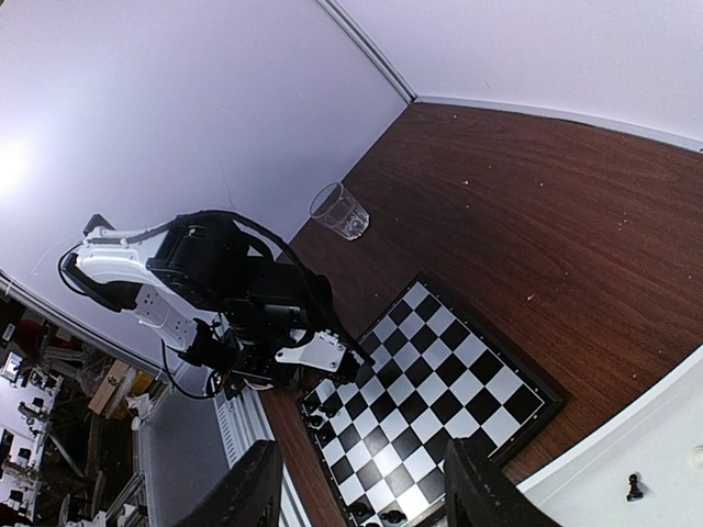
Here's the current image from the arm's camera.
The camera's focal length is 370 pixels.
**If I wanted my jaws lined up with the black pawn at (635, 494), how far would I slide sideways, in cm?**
Roughly 23.7 centimeters right for the black pawn at (635, 494).

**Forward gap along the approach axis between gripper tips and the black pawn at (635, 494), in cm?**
5.3 centimeters.

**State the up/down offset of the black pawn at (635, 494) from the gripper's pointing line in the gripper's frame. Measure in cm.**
That's 18.2 centimeters down, gripper frame.

